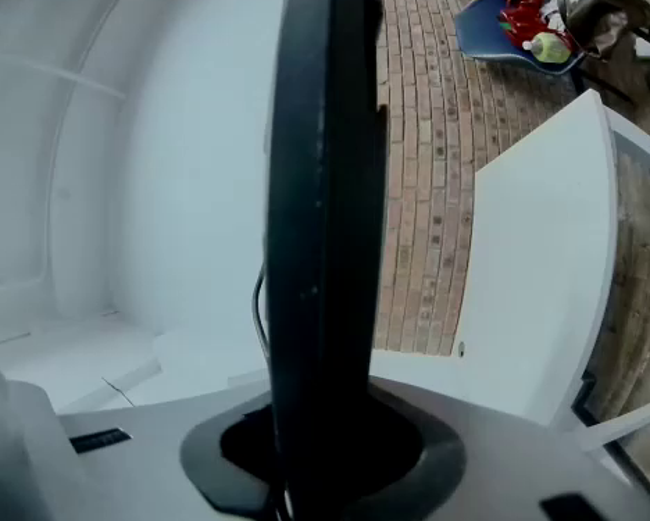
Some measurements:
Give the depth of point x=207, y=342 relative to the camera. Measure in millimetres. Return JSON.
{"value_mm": 1251}
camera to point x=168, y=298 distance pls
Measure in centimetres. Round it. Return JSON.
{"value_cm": 136}
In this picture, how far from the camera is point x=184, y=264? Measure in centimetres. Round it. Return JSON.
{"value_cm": 128}
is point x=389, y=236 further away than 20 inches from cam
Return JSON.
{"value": true}
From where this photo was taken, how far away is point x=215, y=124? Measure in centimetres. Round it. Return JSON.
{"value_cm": 112}
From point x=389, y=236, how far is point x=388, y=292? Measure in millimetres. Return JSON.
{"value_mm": 286}
